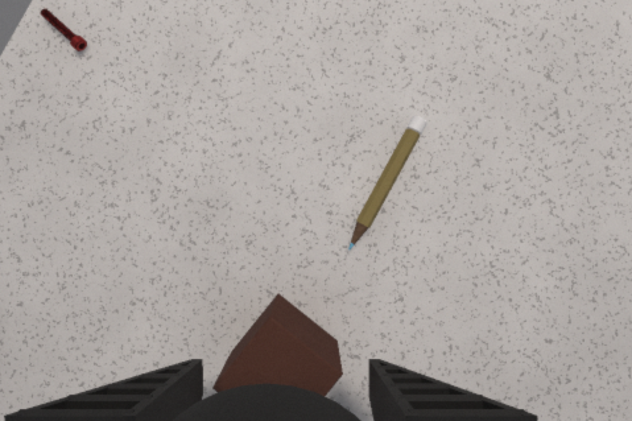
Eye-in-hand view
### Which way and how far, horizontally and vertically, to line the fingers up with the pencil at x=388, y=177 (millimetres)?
right: 62, then up: 85

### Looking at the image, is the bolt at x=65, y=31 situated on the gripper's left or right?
left

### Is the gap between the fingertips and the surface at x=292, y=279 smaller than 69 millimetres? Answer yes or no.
no

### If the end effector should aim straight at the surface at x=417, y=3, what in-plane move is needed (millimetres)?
right: 83, then up: 203

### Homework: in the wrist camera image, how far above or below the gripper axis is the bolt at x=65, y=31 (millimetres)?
up: 183

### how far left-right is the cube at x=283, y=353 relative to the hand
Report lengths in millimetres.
left: 5

